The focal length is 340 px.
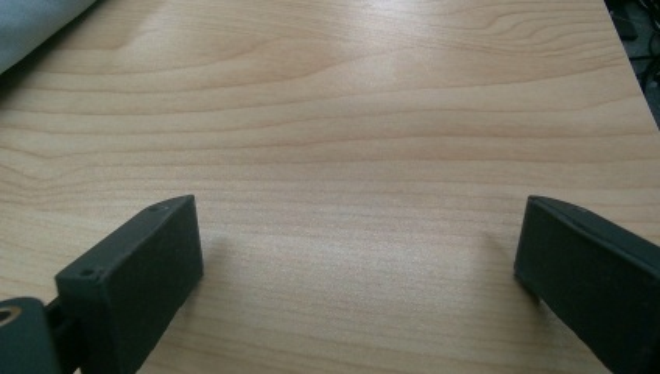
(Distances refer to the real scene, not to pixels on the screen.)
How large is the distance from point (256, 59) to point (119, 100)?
0.054m

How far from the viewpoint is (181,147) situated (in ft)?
0.386

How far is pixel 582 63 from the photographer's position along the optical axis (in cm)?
13.7

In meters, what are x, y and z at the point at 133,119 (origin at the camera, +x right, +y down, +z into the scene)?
(-0.072, -0.025, 0.123)

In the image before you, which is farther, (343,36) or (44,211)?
(343,36)

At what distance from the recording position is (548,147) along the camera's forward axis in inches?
4.65

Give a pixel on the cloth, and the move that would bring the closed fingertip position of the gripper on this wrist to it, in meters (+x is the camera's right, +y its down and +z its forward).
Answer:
(31, 27), offset (-0.120, -0.066, 0.013)

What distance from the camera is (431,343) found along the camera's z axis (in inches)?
3.52

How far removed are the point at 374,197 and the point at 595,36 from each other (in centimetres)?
12.5

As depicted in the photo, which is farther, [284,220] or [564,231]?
[284,220]

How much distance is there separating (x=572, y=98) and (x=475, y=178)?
56 millimetres

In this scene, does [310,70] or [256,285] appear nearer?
[256,285]

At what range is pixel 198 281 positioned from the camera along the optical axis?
0.318 ft

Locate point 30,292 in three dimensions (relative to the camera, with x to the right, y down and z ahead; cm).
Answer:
(-8.5, 3.0, 9.6)

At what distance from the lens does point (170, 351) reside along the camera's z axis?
0.088m

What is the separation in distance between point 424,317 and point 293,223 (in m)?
0.046

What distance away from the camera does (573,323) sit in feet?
0.228

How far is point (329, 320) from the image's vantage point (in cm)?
9.2
